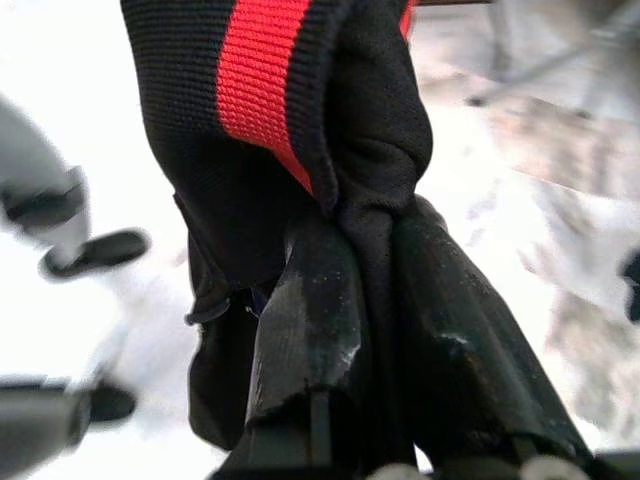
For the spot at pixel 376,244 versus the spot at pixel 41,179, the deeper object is the spot at pixel 41,179.
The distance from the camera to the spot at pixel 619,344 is 1.021 metres.
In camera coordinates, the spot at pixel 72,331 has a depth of 0.726 metres.
